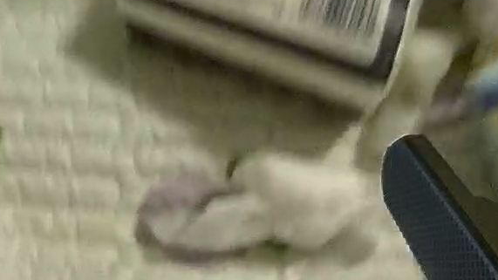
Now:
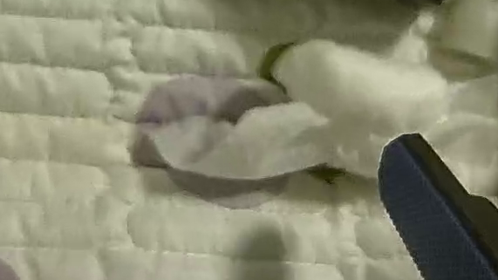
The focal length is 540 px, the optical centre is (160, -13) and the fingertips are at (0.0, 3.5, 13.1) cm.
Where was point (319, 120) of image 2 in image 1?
[263, 205]
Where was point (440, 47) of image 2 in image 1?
[363, 149]
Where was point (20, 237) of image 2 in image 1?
out of view
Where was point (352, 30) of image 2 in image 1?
[293, 141]
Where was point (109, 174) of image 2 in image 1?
[119, 249]
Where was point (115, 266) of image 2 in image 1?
out of view
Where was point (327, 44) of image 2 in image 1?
[271, 152]
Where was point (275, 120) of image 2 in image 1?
[232, 206]
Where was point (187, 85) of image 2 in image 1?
[173, 186]
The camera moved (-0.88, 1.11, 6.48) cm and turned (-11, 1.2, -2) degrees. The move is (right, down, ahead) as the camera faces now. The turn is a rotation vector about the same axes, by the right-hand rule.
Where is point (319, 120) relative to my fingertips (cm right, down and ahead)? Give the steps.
In image 1: (263, 205)
Lens distortion: large, but it has little effect on this depth
With the camera's turn undone = (263, 205) rotated by (11, -1.2, 2) degrees = (240, 94)
Disparity in x = 240 - 319 = -79 px
Pixels from centre = 240 - 160 = 80 px
Depth = (focal length * move right - pixels from centre * move ahead) / disparity = (540 * (-0.88) - 80 * 6.48) / (-79) = (-475.2 - 518.4) / (-79) = -993.6 / (-79) = 12.6 cm
Right of the camera ~ 3.9 cm
Down from the camera ~ 3.3 cm
From the fingertips = (right, down, depth) - fingertips = (3.9, 3.3, 12.6) - (0.0, 3.5, 13.1) = (3.9, -0.2, -0.5) cm
If I closed now, would that point be between the fingertips? maybe
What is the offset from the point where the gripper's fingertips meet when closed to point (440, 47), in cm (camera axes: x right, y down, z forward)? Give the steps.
In image 1: (363, 149)
Lens distortion: large, but it has little effect on this depth
With the camera's turn undone = (363, 149) rotated by (11, -1.2, 2) degrees = (339, 47)
Disparity in x = 339 - 440 = -101 px
Pixels from centre = 339 - 160 = 179 px
Depth = (focal length * move right - pixels from centre * move ahead) / disparity = (540 * (-0.88) - 179 * 6.48) / (-101) = (-475.2 - 1159.92) / (-101) = -1635.12 / (-101) = 16.2 cm
Right of the camera ~ 9.3 cm
Down from the camera ~ 2.0 cm
From the fingertips = (right, down, depth) - fingertips = (9.3, 2.0, 16.2) - (0.0, 3.5, 13.1) = (9.3, -1.5, 3.1) cm
If I closed now, would that point be between the fingertips? no
